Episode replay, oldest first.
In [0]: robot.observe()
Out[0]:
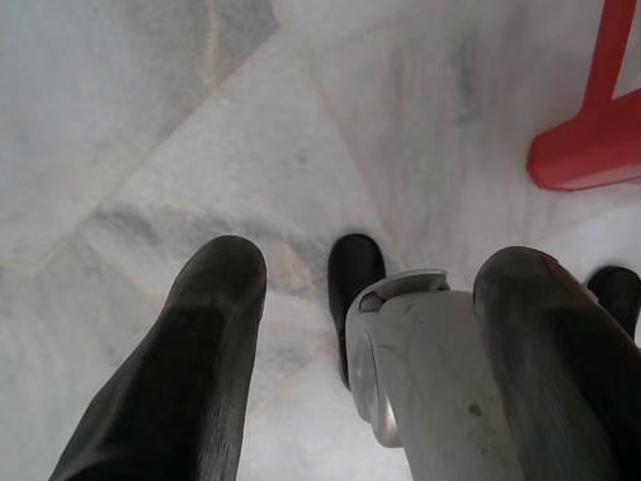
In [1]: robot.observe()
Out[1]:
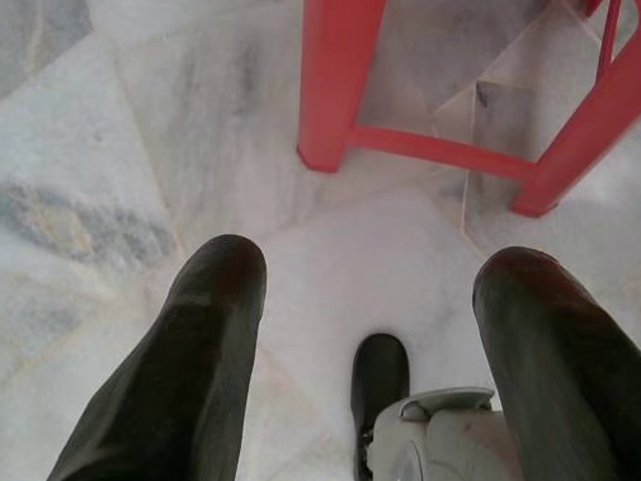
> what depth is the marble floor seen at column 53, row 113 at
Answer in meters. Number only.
0.717
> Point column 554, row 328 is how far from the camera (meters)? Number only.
0.075
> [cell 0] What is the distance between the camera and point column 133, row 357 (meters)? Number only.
0.067
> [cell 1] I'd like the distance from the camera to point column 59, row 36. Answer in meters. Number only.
0.736
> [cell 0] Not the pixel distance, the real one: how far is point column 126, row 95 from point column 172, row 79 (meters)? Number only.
0.060
